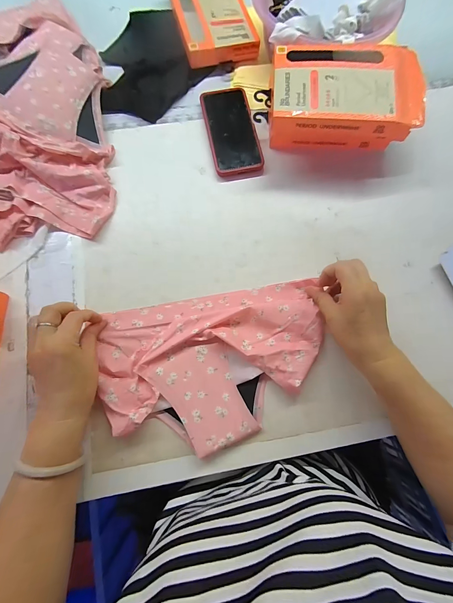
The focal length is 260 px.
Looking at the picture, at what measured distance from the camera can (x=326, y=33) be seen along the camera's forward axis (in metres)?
0.420

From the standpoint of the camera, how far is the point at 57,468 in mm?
279

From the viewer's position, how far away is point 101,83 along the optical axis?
17.55 inches

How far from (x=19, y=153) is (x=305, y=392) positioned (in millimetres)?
540

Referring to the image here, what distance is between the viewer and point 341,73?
0.373 meters

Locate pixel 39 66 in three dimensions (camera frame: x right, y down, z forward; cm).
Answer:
(-28.2, -35.6, 40.0)

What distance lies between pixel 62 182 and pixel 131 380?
0.316 m

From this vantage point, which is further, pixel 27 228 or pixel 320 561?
pixel 27 228

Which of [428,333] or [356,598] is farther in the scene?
[428,333]

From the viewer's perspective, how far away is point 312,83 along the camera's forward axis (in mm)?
374

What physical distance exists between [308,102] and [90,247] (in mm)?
377

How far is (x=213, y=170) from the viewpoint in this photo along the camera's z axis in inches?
17.07

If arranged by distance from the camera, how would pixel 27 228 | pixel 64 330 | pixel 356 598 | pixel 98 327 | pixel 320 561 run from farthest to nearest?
pixel 27 228, pixel 98 327, pixel 64 330, pixel 320 561, pixel 356 598

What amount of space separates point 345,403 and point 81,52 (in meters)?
0.671

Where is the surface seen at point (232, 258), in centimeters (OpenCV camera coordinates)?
(0.9, -6.4, 39.7)

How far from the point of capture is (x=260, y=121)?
1.516 feet

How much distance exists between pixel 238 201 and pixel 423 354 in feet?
1.167

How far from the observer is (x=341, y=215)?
1.382 ft

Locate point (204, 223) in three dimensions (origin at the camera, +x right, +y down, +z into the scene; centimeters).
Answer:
(-3.4, -12.0, 40.6)

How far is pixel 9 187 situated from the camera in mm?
393

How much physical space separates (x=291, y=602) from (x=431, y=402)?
221 mm

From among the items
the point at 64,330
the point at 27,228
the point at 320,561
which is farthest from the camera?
the point at 27,228

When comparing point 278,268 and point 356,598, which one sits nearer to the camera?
point 356,598
